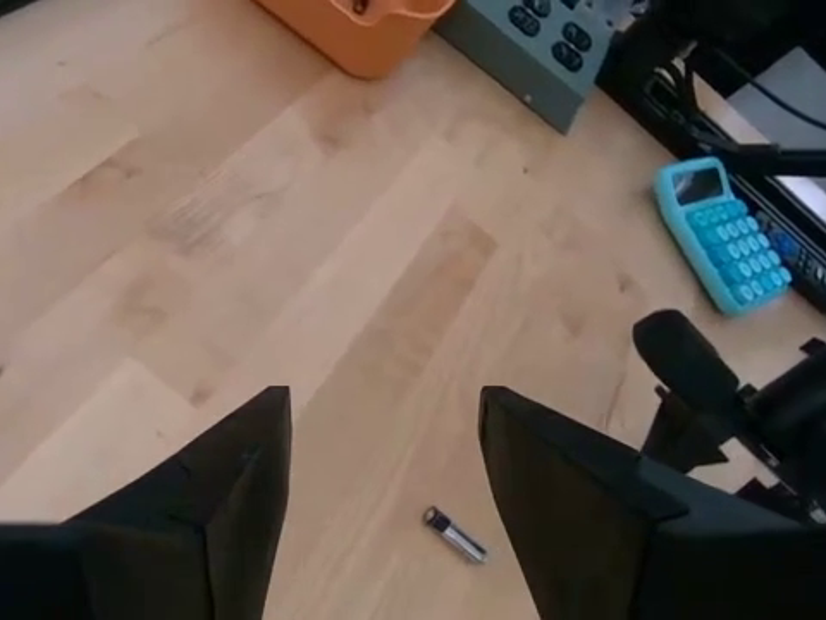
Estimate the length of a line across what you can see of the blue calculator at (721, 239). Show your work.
Real span ≈ 15.3 cm
Edge pixels: (675, 165), (761, 304)
Span in the image = √((761 - 675)² + (304 - 165)²) = 163 px
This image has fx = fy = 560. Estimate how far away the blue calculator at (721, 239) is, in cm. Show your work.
Depth = focal length · real span / span in the image = 560 · 15.3 / 163 = 52.6 cm
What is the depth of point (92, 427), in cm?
27.7
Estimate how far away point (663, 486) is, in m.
0.066
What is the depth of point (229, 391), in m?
0.311
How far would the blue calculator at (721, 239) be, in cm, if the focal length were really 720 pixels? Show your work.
Depth = focal length · real span / span in the image = 720 · 15.3 / 163 = 67.6 cm
